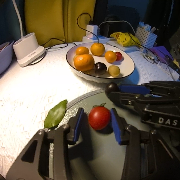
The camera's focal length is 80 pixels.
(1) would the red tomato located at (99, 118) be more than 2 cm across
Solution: Yes.
